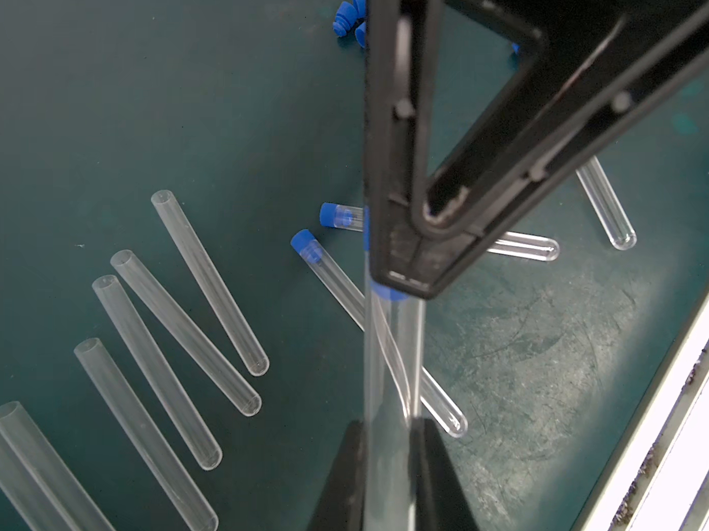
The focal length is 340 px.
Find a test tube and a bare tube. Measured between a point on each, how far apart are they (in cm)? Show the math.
Test tube: pixel (244, 339), depth ≈ 23.2 cm
Bare tube: pixel (610, 212), depth ≈ 22.6 cm
Difference across the image ≈ 25.8 cm
Depth difference = 23.2 - 22.6 = 0.6 cm
Distance = √(difference across the image² + depth difference²) = √(25.8² + 0.6²) = 25.8 cm
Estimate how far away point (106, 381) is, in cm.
23.7
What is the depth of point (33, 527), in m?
0.222
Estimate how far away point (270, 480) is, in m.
0.214
